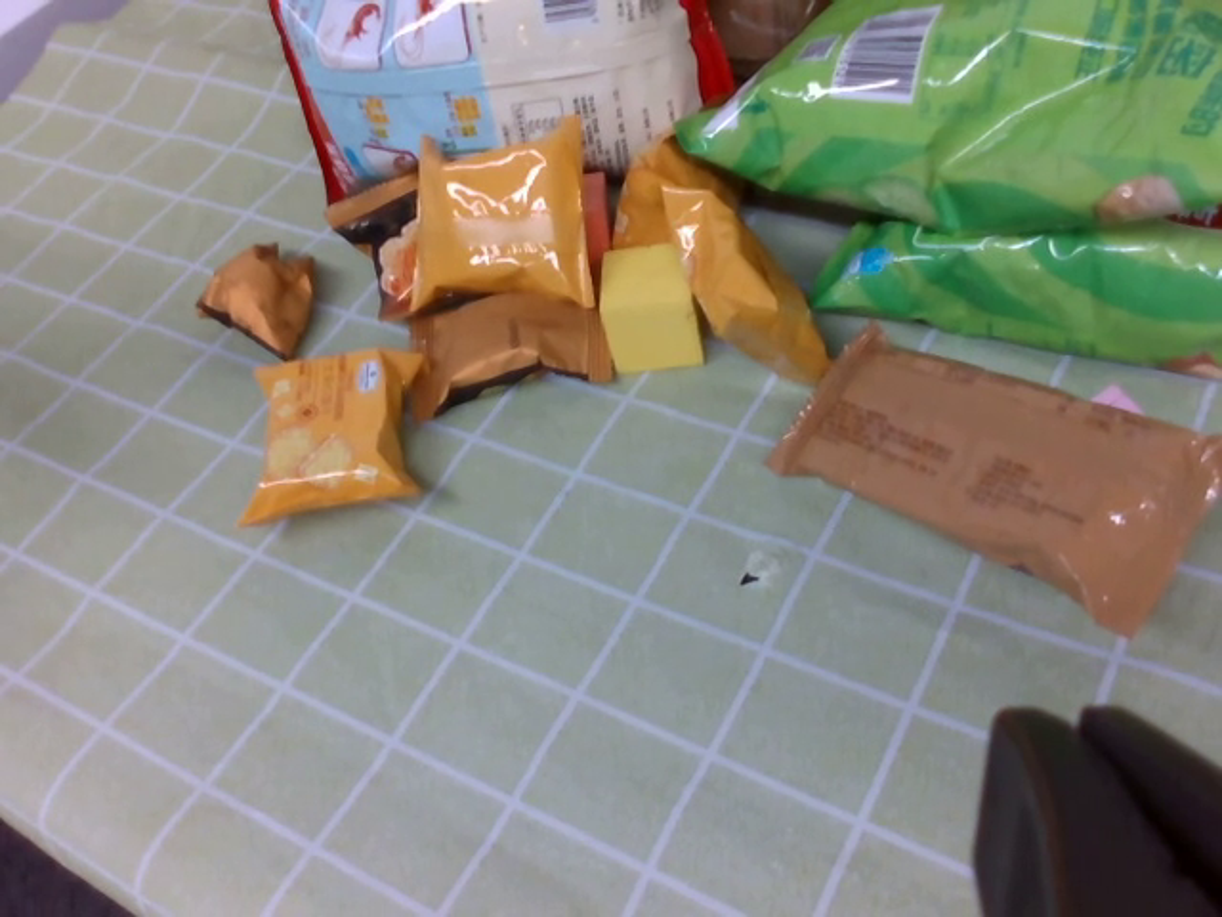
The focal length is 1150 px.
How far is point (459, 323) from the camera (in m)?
0.461
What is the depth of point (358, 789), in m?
0.366
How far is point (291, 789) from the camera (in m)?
0.370
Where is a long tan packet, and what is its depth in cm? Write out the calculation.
Pixel: (1005, 469)
Edge pixels: (828, 373), (1188, 544)
Apparent span = sqrt((1188 - 828)^2 + (544 - 373)^2) = 399 px
Actual span: about 13.2 cm
Distance = focal length * actual span / apparent span = 1150 * 13.2 / 399 = 38.0 cm
